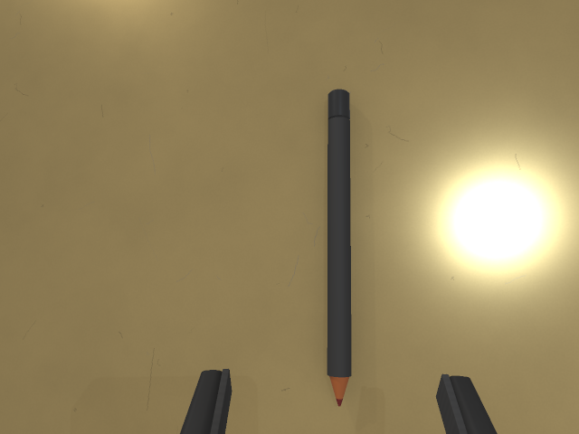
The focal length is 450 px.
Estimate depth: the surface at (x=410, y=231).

21.3 centimetres.

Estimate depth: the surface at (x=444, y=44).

22.6 centimetres.

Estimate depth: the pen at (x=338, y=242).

20.7 centimetres.

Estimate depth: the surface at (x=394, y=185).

21.8 centimetres.

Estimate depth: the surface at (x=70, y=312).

23.7 centimetres.

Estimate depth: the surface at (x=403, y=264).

21.1 centimetres.

